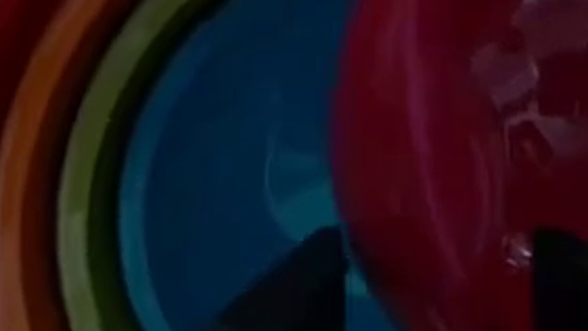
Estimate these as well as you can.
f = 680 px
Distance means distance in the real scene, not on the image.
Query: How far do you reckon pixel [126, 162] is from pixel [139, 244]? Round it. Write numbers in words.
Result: one inch
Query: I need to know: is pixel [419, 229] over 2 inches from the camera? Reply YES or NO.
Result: YES
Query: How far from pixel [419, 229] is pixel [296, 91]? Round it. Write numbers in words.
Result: four inches
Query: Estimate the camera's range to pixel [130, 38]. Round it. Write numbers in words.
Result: six inches
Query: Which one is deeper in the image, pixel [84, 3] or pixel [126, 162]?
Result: pixel [126, 162]
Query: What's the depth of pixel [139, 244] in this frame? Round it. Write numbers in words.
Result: seven inches
